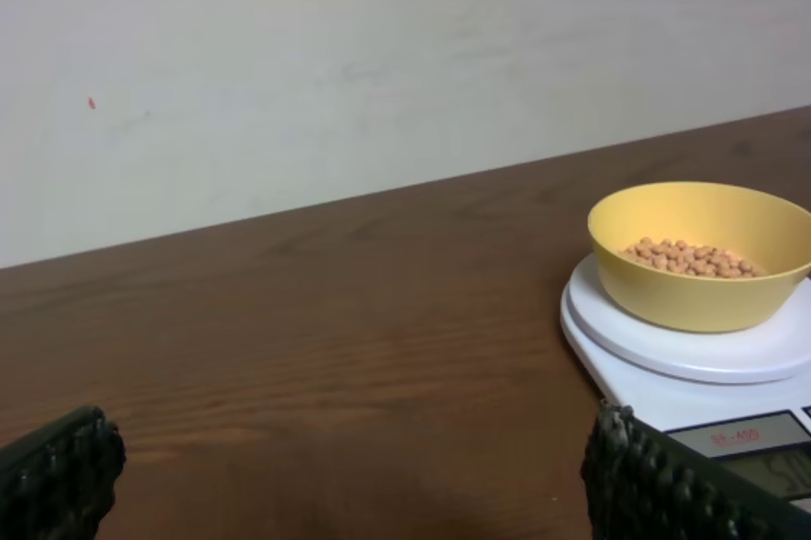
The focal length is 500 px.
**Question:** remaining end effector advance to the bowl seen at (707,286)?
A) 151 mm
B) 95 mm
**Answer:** A)

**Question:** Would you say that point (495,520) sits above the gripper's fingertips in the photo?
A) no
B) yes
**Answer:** A)

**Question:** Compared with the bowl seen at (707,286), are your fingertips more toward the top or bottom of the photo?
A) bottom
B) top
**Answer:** A)

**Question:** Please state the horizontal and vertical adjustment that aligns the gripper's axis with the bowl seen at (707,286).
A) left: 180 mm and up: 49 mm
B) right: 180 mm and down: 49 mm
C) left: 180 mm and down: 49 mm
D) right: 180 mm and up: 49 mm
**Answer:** B)

